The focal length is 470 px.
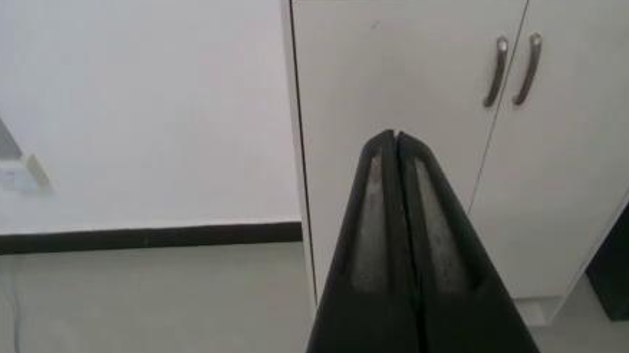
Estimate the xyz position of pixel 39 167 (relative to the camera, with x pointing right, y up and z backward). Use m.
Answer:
(-0.580, 0.020, -1.051)

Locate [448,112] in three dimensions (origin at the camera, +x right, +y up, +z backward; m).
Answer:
(0.171, 0.081, -0.584)

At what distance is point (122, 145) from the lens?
39.74 inches

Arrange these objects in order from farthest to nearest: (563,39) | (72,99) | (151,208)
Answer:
(151,208), (72,99), (563,39)

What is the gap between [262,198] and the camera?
3.732ft

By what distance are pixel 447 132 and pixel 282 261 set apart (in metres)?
0.700

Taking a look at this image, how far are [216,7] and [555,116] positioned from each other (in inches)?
21.97

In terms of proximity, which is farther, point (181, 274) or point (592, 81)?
point (181, 274)

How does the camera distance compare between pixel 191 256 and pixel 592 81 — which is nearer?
pixel 592 81

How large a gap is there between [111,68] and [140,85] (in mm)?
55

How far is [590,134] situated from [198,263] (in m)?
0.933

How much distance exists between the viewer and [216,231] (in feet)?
3.952

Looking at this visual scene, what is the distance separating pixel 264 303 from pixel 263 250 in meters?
0.144

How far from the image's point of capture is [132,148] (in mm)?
1017

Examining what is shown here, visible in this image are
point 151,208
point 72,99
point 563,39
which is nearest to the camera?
point 563,39

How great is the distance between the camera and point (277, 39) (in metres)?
0.817

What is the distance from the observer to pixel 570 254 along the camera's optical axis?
0.847 m

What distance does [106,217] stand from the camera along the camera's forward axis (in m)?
1.177

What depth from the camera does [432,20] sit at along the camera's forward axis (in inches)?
19.31

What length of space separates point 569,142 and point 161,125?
0.748 meters

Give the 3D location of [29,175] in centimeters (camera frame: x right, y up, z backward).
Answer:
(-58.9, 0.2, -103.3)

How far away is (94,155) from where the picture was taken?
1.029 metres

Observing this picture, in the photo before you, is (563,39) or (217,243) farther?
(217,243)
